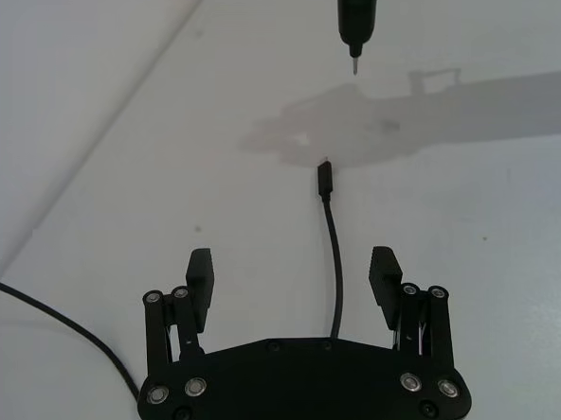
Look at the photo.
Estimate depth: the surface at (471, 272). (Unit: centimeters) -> ~24.3 cm.
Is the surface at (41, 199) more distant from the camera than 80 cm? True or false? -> False.
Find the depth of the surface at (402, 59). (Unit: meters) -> ~0.371 m.
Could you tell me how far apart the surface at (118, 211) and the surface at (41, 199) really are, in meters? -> ~0.104 m.
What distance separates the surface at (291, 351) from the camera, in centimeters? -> ~10.5 cm.
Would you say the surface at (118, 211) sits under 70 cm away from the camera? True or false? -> True.
